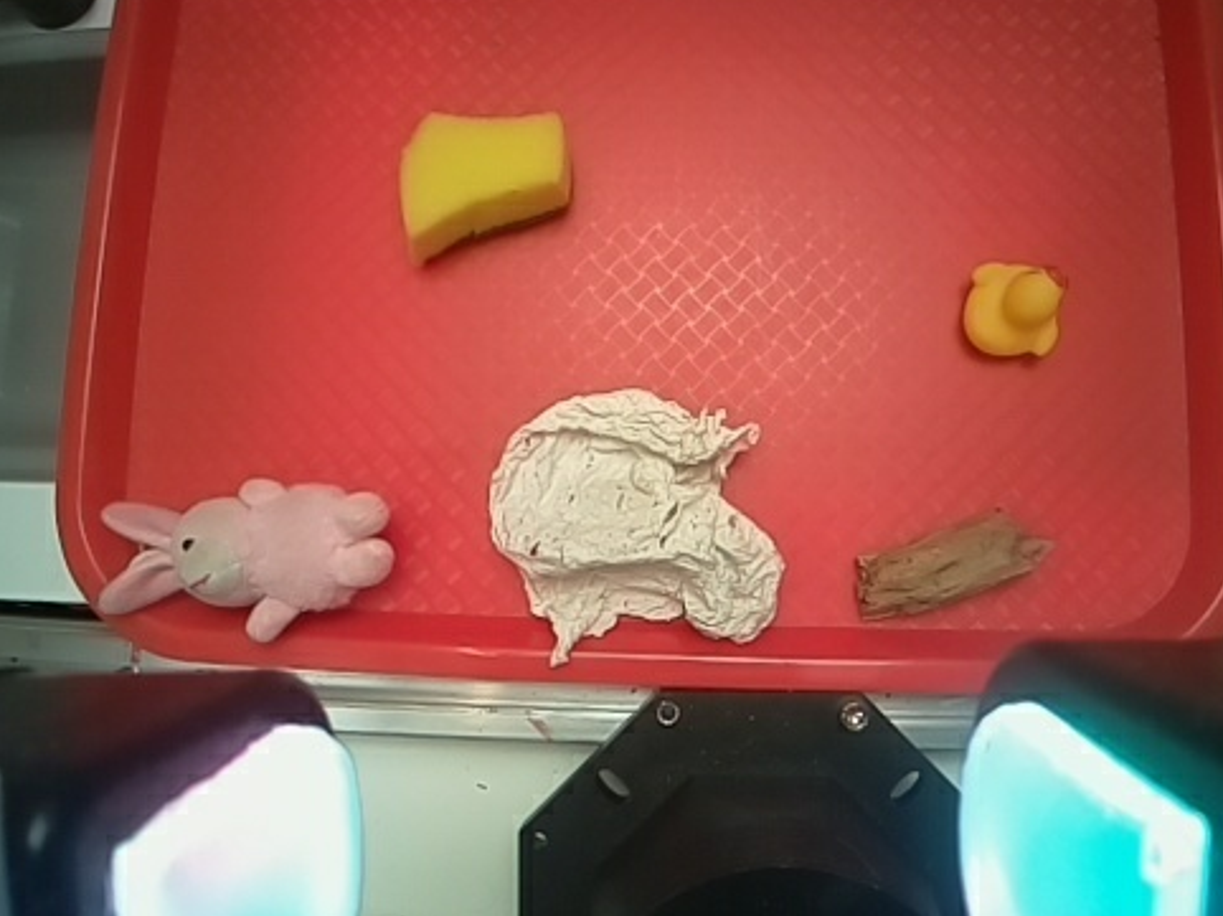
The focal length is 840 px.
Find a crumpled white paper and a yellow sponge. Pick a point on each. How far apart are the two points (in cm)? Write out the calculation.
Crumpled white paper: pixel (622, 511), depth ≈ 28.0 cm
Yellow sponge: pixel (485, 183), depth ≈ 29.6 cm
Offset across the image ≈ 12.4 cm
Depth offset = 29.6 - 28.0 = 1.6 cm
Straight-line distance = √(offset across the image² + depth offset²) = √(12.4² + 1.6²) = 12.5 cm
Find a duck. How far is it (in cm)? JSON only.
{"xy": [1016, 310], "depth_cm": 28.6}
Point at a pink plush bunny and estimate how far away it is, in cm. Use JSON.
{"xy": [260, 546], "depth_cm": 27.8}
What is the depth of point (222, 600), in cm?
28.2
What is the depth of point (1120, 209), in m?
0.30
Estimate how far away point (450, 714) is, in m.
0.30
